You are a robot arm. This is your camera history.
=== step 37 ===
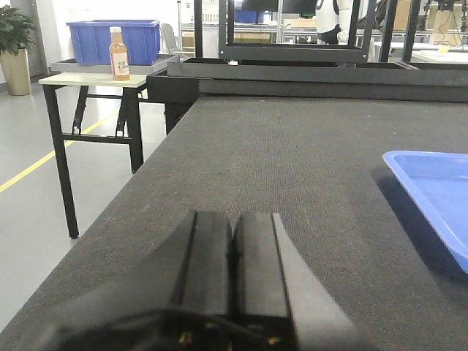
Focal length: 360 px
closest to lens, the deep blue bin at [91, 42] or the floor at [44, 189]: The deep blue bin.
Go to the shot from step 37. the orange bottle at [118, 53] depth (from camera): 127.7 centimetres.
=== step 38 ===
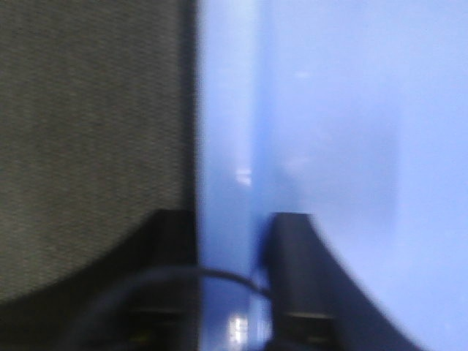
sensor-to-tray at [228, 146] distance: 9.9 centimetres.
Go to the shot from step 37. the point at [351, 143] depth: 63.7 centimetres.
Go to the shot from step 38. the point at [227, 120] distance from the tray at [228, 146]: 0.7 centimetres.
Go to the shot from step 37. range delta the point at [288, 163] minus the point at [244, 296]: 47.1 centimetres.
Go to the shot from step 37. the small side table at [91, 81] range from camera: 134.9 centimetres.
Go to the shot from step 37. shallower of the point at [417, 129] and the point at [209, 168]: The point at [209, 168].
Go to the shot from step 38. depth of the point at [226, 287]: 10.1 centimetres.
